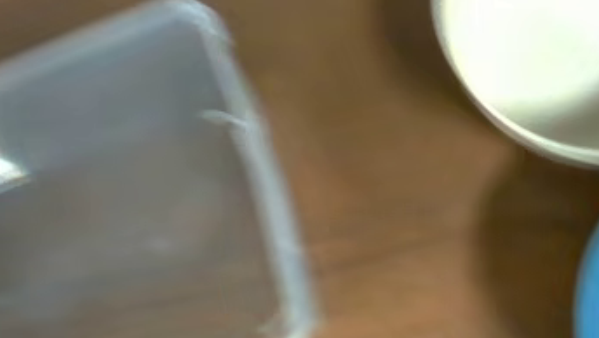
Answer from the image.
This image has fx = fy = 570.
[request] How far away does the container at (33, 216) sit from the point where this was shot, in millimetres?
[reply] Approx. 393mm.
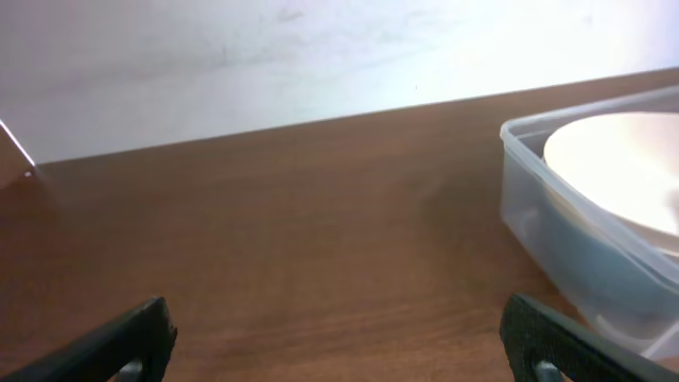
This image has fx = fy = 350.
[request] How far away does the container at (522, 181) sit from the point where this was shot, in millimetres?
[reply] Approx. 288mm.
